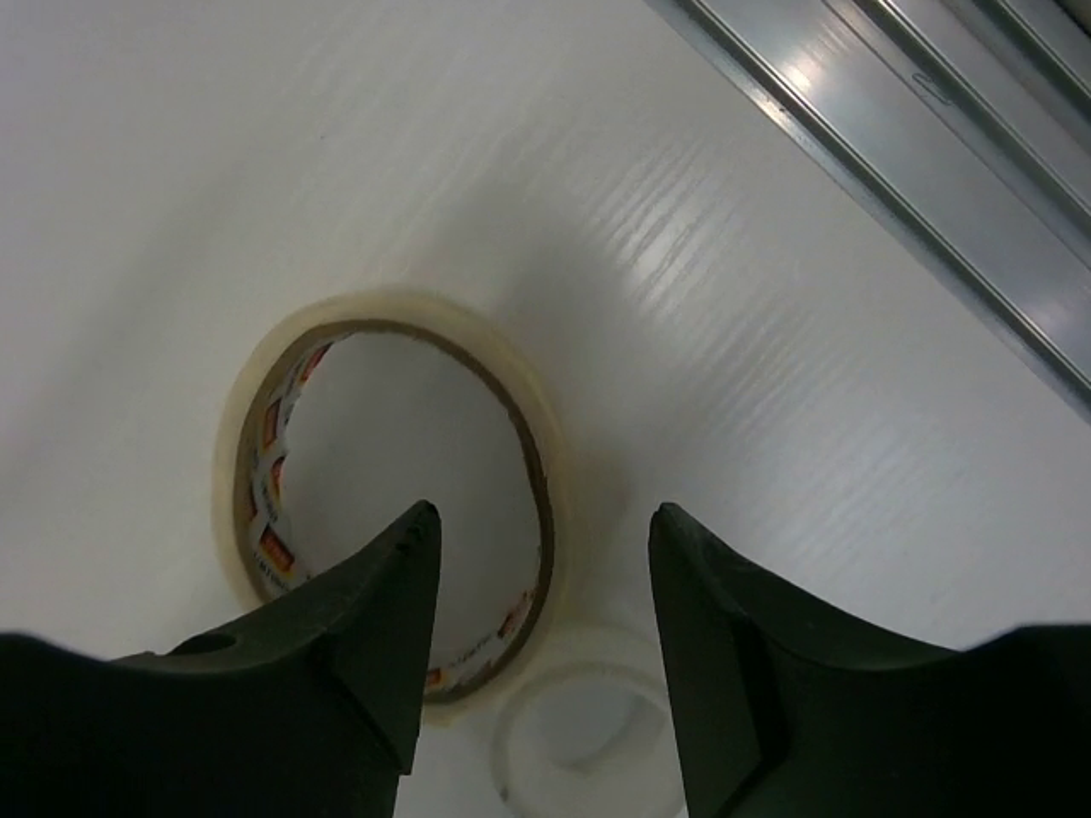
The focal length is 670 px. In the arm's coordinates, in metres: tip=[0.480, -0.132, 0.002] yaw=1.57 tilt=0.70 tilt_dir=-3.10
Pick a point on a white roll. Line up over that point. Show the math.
White roll: at (631, 779)
Going straight down, the gripper lands at: (547, 505)
Offset right in the picture ≈ 0.022 m
Offset up in the picture ≈ -0.078 m
Picture right, in the arm's axes = (cos(yaw), sin(yaw)) = (cos(1.57), sin(1.57)) = (0.001, 1.000)
Picture up, in the arm's axes = (-sin(yaw), cos(yaw)) = (-1.000, 0.001)
Move = offset right × picture right + offset up × picture up = 0.022 × (0.001, 1.000) + (-0.078) × (-1.000, 0.001) = (0.078, 0.022) m
New position = tip + move = (0.480, -0.132) + (0.078, 0.022) = (0.558, -0.110) m
Length of the move = √(0.078² + 0.022²) = 0.081 m
Lined up already (within 0.02 m)? 0.081 ≥ 0.02, so no
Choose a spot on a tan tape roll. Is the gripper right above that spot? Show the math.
Tan tape roll: at (263, 561)
Going straight down, the gripper lands at: (547, 505)
Offset right in the picture ≈ -0.068 m
Offset up in the picture ≈ -0.013 m
Picture right, in the arm's axes = (cos(yaw), sin(yaw)) = (cos(1.57), sin(1.57)) = (0.001, 1.000)
Picture up, in the arm's axes = (-sin(yaw), cos(yaw)) = (-1.000, 0.001)
Move = offset right × picture right + offset up × picture up = -0.068 × (0.001, 1.000) + (-0.013) × (-1.000, 0.001) = (0.013, -0.068) m
New position = tip + move = (0.480, -0.132) + (0.013, -0.068) = (0.493, -0.200) m
Length of the move = √(0.013² + (-0.068)²) = 0.069 m
Lined up (within 0.02 m)? 0.069 ≥ 0.02, so no
